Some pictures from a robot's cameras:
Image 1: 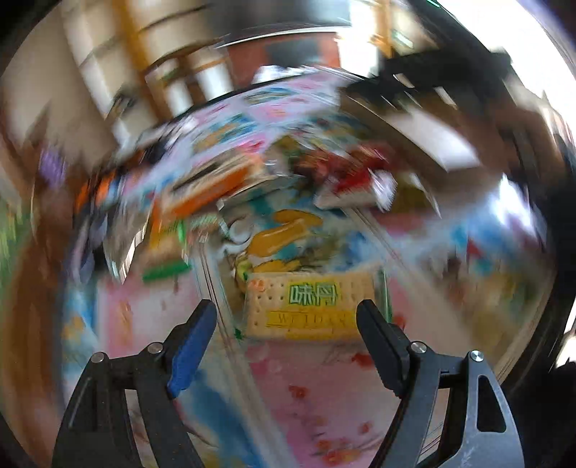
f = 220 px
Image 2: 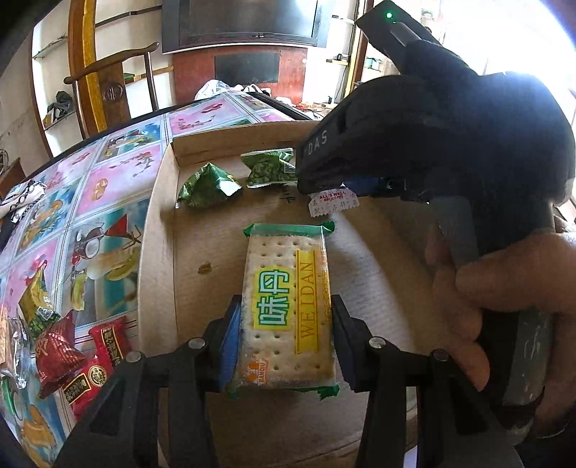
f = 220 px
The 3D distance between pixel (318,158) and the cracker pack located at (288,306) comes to 7 centimetres.
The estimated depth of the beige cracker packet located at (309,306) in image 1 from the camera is 13 centimetres.
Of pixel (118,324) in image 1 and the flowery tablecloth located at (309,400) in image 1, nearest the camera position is the flowery tablecloth located at (309,400) in image 1.
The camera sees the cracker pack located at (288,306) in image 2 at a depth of 10 centimetres.
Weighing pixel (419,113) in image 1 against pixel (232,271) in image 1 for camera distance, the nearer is pixel (232,271) in image 1.
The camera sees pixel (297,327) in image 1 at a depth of 13 centimetres.
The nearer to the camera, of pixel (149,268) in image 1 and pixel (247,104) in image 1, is pixel (149,268) in image 1.
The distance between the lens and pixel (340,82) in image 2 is 175 centimetres.
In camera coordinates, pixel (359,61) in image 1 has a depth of 160 centimetres.
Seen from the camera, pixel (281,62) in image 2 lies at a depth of 131 centimetres.
